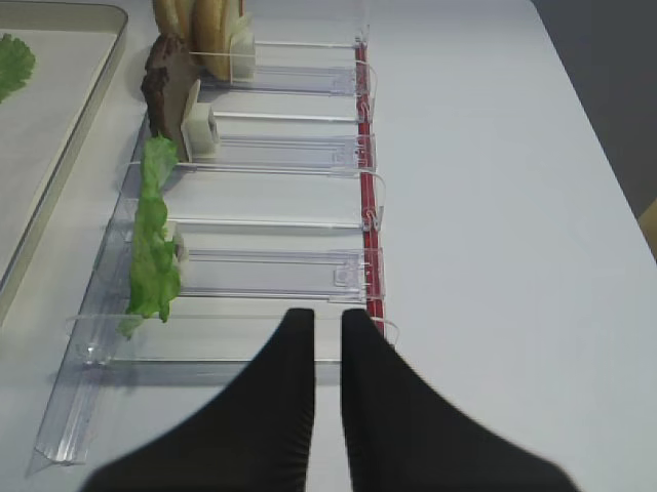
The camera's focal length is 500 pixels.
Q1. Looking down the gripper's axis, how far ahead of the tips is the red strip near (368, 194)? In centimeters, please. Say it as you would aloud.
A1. Twenty-six centimetres

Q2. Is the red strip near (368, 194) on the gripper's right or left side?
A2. Right

